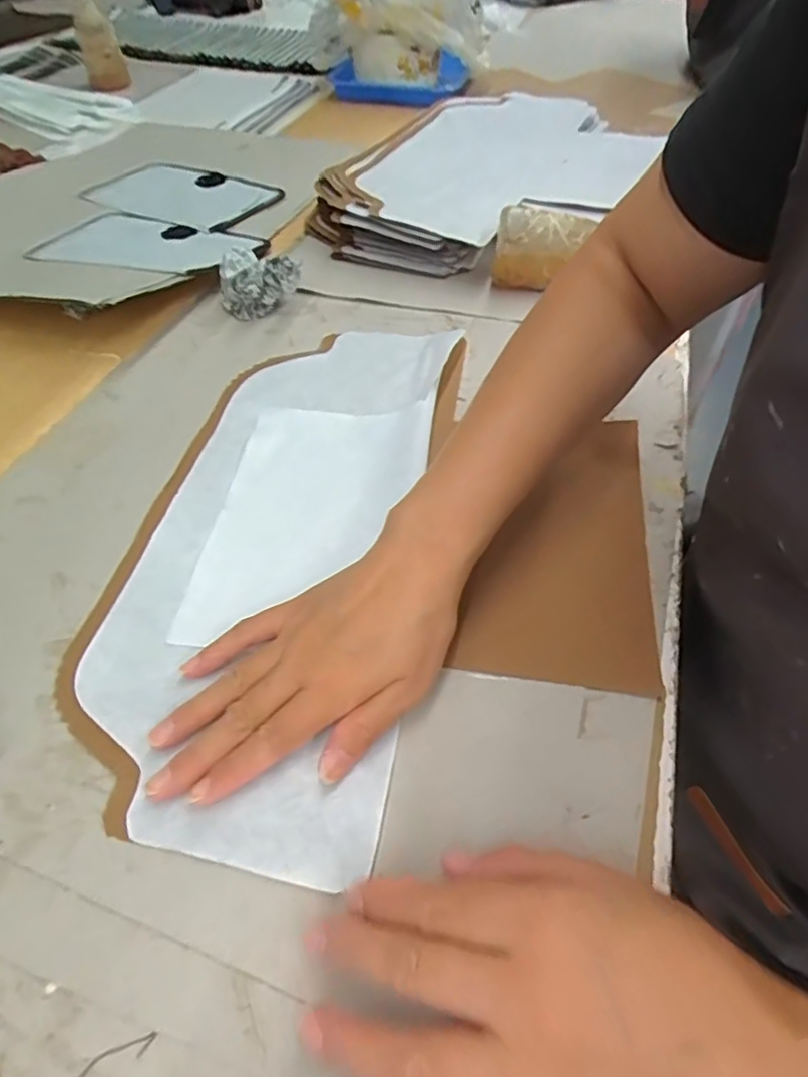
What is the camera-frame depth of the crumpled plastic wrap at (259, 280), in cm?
57.7
